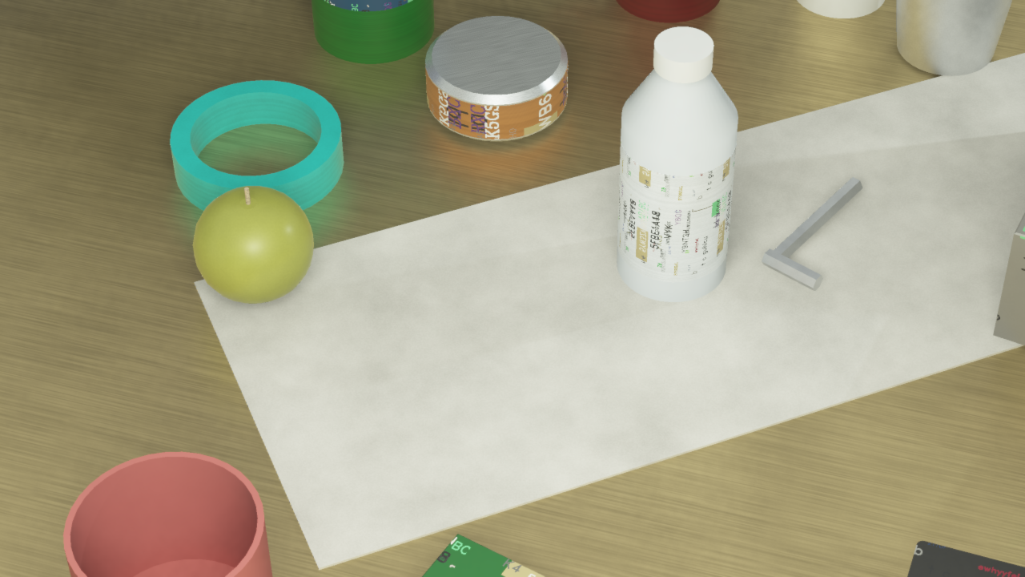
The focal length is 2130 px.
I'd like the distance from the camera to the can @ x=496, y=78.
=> 124.7 centimeters
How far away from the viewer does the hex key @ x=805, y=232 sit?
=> 118.5 centimeters
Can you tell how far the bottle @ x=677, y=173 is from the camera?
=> 109.4 centimeters
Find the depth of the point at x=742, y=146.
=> 125.3 centimeters
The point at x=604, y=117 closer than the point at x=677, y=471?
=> no
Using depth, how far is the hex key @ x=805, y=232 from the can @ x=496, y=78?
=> 20.5 centimeters
